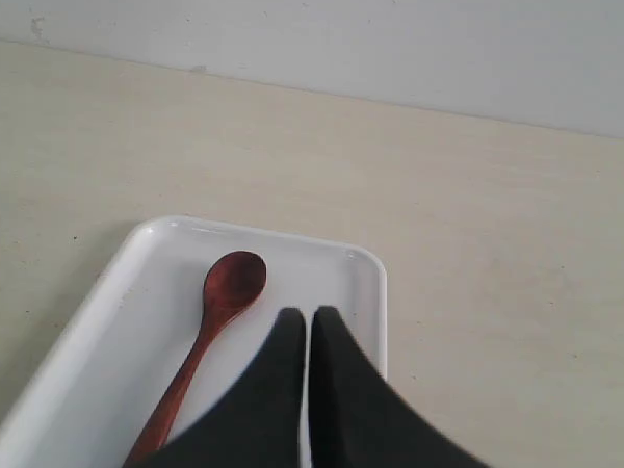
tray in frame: Y.
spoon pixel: [208, 332]
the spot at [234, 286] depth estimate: 37.6 centimetres.
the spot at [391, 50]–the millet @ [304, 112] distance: Not in frame.
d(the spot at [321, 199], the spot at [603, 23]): 39.3 centimetres.
